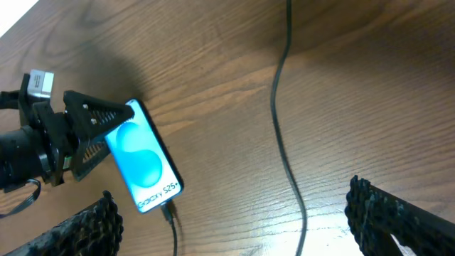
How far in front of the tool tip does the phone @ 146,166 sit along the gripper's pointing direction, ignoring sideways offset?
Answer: 21.0cm
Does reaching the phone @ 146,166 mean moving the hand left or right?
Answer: left
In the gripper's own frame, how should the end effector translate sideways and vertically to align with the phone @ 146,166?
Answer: left by 11.7cm / down by 12.1cm
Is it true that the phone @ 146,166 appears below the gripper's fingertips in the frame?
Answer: no
